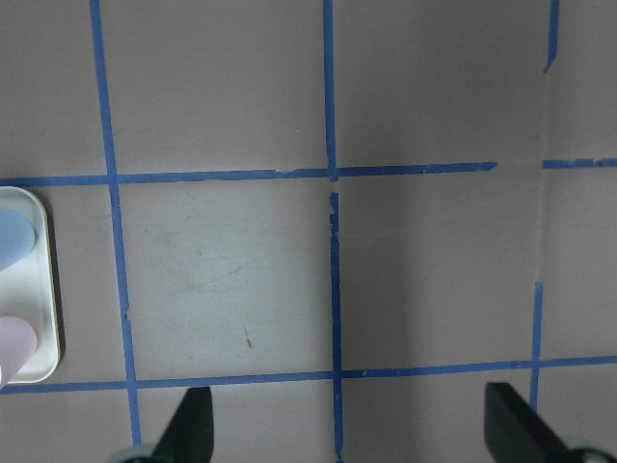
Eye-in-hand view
- Can you tell how far the spot at column 120, row 142 is from the camera, in cm?
- Close to 47.9 centimeters.
- Estimate, in the real 3D scene, the distance from the spot at column 430, row 77 to the spot at column 134, row 428. Use cm.
- It's about 52.7 centimeters.
- From the viewpoint of this shot, is the spot at column 134, row 428 under 100 centimeters away?
- Yes.
- What distance separates the spot at column 87, row 286 from the spot at column 77, row 321, in cm?
- Approximately 4.3 centimeters.
- Give me the range from the camera to the spot at column 87, row 286. Use cm.
- It's roughly 50.2 centimeters from the lens.
- What's the distance to the spot at column 602, row 314 from the camera position, in cm?
- That's 53.6 centimeters.
